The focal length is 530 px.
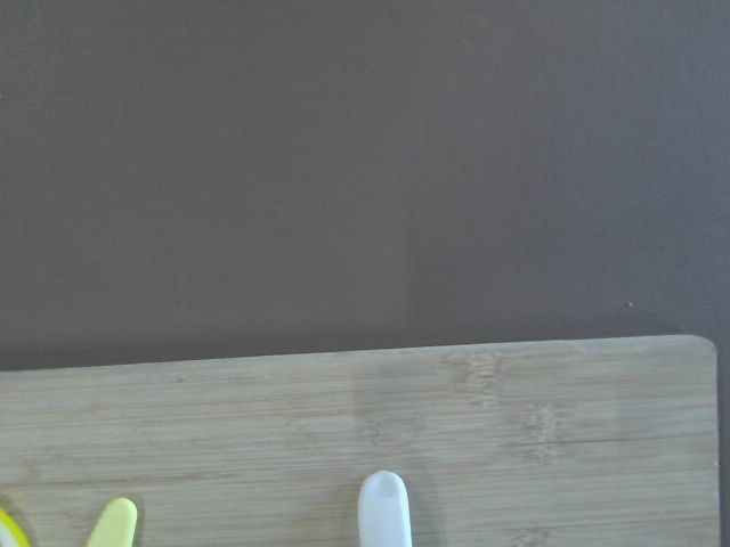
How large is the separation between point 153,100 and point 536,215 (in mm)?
150

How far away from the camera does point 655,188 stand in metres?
0.202

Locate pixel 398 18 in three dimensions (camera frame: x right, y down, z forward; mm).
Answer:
(12, -97, 198)

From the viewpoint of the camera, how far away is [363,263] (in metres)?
0.201

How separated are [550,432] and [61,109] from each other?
0.215m

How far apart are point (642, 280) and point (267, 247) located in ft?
0.471

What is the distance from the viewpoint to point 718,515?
0.189m

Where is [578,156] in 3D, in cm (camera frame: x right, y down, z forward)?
(8.1, -4.5, 20.1)

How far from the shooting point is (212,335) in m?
0.201

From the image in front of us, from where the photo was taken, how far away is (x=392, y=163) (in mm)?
200

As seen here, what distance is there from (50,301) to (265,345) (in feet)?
0.271

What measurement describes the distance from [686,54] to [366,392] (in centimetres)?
17.5

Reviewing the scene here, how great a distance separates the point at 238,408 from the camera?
186mm

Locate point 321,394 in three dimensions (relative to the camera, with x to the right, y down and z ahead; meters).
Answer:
(-0.016, 0.042, 0.186)

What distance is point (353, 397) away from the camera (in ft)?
0.612

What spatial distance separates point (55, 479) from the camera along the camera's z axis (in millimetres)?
185

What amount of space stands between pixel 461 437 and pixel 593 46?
0.503 ft

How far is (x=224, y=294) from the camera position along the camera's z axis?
0.201 m
